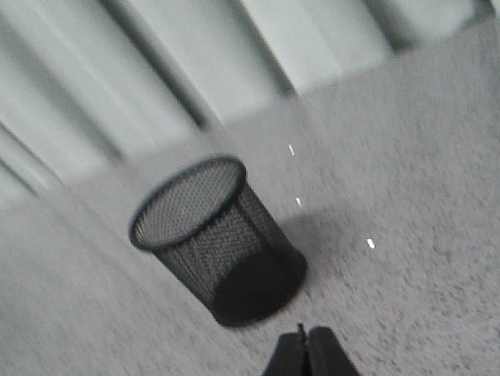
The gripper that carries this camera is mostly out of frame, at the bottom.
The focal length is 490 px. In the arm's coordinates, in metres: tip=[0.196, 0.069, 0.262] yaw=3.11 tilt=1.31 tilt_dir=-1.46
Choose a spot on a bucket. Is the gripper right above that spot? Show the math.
Bucket: at (218, 244)
Where the gripper would land: below the image
Offset right in the image ≈ -0.094 m
Offset up in the image ≈ 0.167 m
Image right, in the arm's axes = (cos(yaw), sin(yaw)) = (cos(3.11), sin(3.11)) = (-1.000, 0.032)
Image up, in the arm's axes = (-sin(yaw), cos(yaw)) = (-0.032, -1.000)
Move = offset right · image right + offset up · image up = -0.094 · (-1.000, 0.032) + 0.167 · (-0.032, -1.000) = (0.089, -0.170) m
Goal = tip + move = (0.196, 0.069) + (0.089, -0.170) = (0.285, -0.101) m
Length of the move = √(0.089² + (-0.170)²) = 0.192 m
Lined up (within 0.02 m)? 0.192 ≥ 0.02, so no
